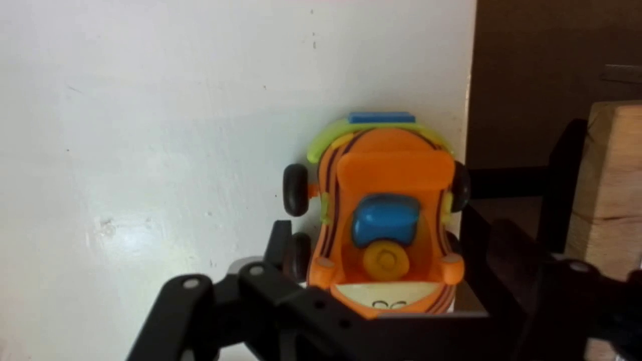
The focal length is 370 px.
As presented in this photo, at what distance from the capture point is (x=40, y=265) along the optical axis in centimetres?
21.5

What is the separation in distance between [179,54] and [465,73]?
144mm

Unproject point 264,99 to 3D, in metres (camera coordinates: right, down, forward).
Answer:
(-0.031, -0.044, 0.190)

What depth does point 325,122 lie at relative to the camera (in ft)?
0.637

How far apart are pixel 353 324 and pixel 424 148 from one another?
0.317ft

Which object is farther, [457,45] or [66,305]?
[66,305]

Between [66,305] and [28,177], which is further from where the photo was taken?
[66,305]

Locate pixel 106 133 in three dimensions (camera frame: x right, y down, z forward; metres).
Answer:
(-0.114, -0.026, 0.193)

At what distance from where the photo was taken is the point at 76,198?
8.01 inches

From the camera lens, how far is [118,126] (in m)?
0.192

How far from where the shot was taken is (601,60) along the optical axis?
0.838m

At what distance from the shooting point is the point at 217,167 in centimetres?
20.0

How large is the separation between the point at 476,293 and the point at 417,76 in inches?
20.33

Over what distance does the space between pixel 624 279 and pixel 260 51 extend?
36.1cm

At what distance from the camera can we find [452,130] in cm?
19.8

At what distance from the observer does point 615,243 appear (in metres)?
0.313

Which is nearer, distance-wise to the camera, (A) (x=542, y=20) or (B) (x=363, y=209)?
(B) (x=363, y=209)

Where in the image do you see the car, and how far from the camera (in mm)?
[396, 171], 156 mm
